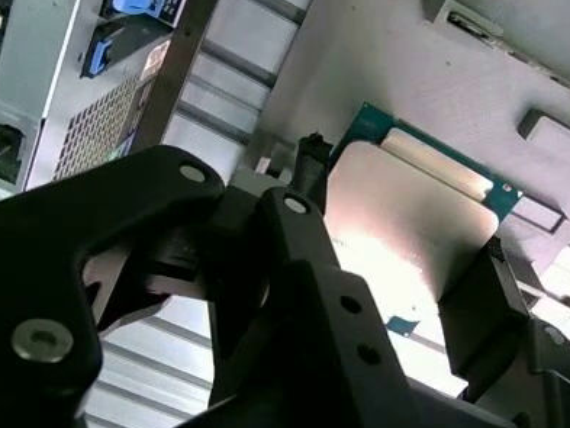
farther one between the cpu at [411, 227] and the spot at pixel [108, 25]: spot at pixel [108, 25]
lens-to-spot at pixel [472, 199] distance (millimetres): 150
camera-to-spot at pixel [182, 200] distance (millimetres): 106
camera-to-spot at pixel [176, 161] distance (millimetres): 116
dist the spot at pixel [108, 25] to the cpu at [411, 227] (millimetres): 129
